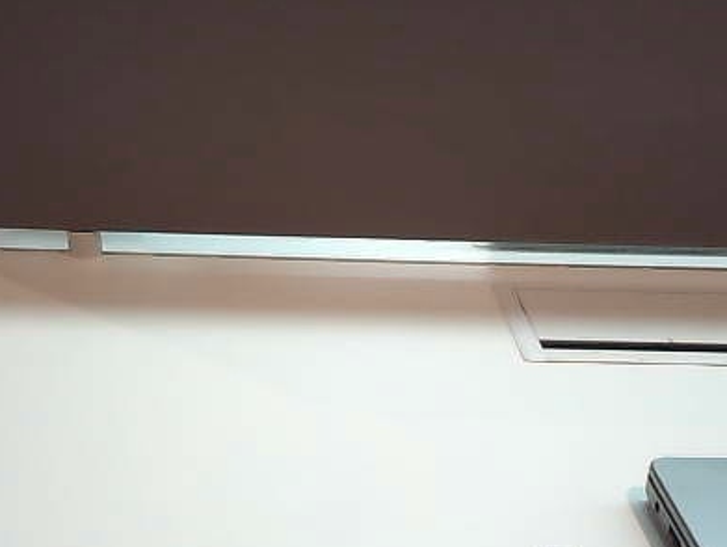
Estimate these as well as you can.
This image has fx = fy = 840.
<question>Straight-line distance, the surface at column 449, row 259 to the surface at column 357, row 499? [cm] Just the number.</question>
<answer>30.4</answer>
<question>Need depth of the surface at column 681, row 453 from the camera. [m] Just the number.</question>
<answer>0.424</answer>
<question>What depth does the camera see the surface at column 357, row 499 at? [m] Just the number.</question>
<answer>0.380</answer>
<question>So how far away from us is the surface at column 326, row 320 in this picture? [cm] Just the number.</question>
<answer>55.0</answer>
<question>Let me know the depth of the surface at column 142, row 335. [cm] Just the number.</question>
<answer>52.0</answer>
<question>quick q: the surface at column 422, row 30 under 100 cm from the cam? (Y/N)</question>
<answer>Y</answer>
